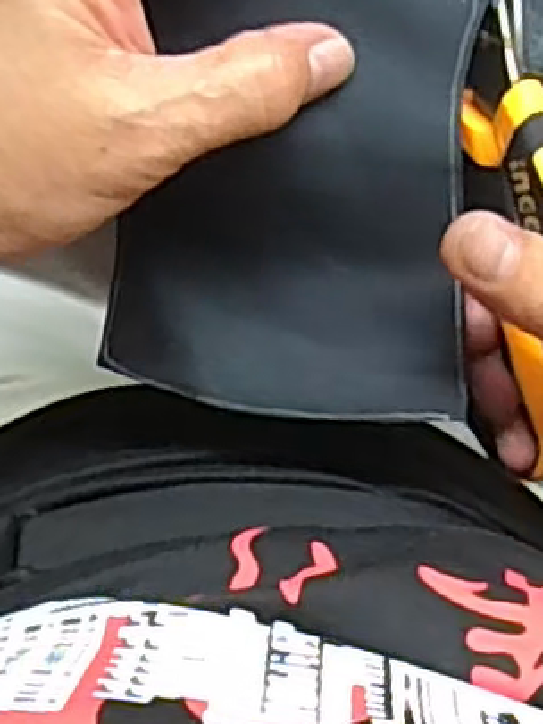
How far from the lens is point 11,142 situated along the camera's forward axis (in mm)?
230

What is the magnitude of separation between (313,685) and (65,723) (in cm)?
4.7

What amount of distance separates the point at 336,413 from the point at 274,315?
0.030 m

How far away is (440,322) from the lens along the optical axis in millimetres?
287

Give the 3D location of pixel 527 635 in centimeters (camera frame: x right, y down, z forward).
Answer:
(5.5, 5.8, 24.2)

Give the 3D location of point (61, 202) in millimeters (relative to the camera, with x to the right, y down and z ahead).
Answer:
(-44, -33, 237)

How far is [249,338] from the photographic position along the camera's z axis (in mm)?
293

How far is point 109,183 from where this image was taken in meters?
0.238

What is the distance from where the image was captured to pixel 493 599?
0.246m

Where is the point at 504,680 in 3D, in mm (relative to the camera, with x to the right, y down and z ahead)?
(49, 66, 236)

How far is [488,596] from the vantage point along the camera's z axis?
0.247 m

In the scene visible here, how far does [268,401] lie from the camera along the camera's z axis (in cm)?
29.6

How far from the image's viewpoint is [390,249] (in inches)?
11.06

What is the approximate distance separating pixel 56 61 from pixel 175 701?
0.126m

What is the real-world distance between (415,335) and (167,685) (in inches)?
4.57

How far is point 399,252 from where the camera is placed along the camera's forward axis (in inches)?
11.06

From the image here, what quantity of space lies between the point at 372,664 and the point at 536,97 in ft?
0.452
